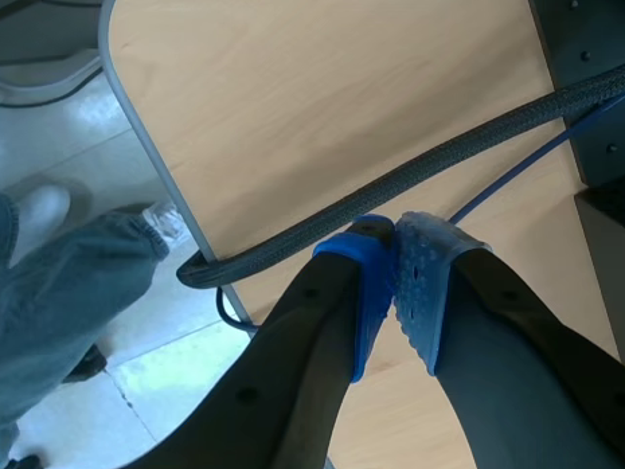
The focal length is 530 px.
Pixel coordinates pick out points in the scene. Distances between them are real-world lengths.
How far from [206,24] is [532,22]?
0.186 meters

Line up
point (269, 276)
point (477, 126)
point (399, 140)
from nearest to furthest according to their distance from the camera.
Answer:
point (477, 126)
point (399, 140)
point (269, 276)

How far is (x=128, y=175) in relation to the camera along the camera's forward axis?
110.0 cm

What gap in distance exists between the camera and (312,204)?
1.087 feet

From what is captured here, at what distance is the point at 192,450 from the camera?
0.064m

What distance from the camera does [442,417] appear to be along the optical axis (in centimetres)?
38.2

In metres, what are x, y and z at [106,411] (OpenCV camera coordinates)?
(-0.482, 0.417, 1.284)

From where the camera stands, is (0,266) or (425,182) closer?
(425,182)

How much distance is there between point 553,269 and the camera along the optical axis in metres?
0.340

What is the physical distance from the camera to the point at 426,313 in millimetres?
118

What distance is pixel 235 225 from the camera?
339mm

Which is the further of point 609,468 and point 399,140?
point 399,140

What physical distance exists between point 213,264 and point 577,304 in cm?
24.3

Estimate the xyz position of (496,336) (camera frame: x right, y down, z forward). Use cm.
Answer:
(3.1, 1.7, 8.9)

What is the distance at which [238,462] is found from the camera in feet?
0.203

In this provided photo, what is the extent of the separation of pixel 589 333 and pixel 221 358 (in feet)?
3.185

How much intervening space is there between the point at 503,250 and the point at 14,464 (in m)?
1.395

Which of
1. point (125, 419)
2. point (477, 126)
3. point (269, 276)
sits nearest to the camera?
point (477, 126)

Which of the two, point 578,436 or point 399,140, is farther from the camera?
point 399,140

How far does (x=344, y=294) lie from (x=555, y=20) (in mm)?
261

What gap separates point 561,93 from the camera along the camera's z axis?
0.872 ft

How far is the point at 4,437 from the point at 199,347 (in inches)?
19.37

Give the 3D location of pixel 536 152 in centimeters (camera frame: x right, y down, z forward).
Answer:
(13.6, -5.0, 31.0)
